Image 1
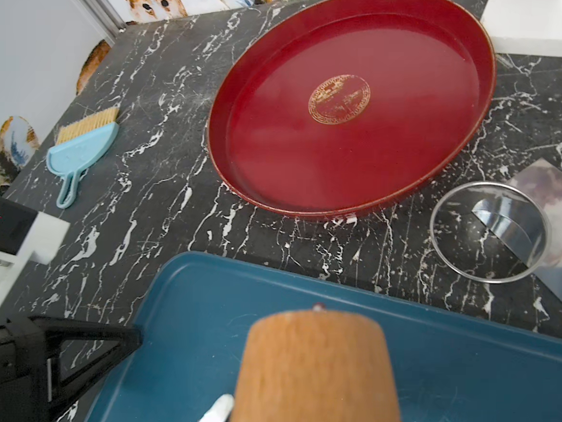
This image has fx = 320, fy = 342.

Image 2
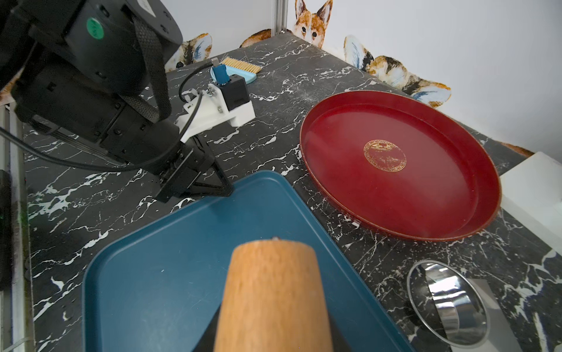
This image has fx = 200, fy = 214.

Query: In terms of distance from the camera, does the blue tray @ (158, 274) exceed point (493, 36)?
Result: No
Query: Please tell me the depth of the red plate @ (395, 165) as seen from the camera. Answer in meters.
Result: 0.333m
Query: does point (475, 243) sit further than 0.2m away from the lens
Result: Yes
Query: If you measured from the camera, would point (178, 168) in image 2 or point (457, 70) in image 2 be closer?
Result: Point (178, 168) in image 2
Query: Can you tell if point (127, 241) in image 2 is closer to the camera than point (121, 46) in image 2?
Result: No
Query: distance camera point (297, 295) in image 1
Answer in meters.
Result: 0.266m
